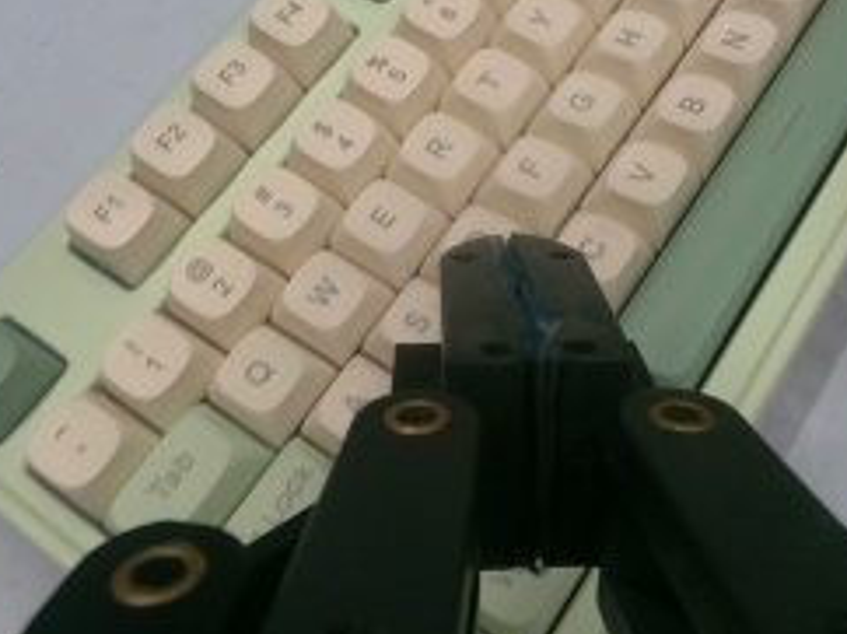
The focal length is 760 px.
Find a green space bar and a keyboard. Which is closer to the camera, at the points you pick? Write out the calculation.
Green space bar: pixel (698, 285), depth ≈ 13.5 cm
Keyboard: pixel (649, 96), depth ≈ 15.5 cm
Comparison: 13.5 < 15.5
Answer: green space bar
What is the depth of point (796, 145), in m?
0.143
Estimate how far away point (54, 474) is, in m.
0.130
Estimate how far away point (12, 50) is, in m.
0.227
